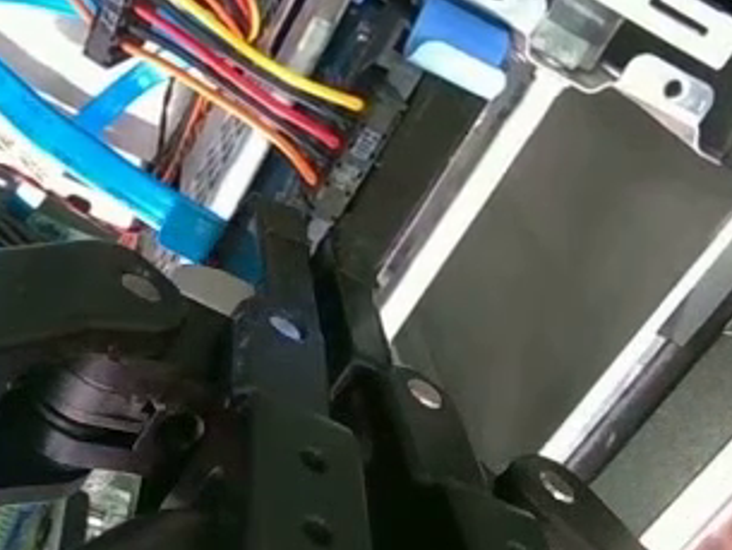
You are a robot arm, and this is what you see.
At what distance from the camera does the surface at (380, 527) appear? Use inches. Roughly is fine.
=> 4 in
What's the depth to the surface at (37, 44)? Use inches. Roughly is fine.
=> 12 in
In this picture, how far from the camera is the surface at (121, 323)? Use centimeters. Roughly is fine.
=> 10 cm
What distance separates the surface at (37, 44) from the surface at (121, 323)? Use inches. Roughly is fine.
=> 9 in
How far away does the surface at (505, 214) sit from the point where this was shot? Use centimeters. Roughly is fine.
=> 30 cm
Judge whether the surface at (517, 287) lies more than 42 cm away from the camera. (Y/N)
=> N
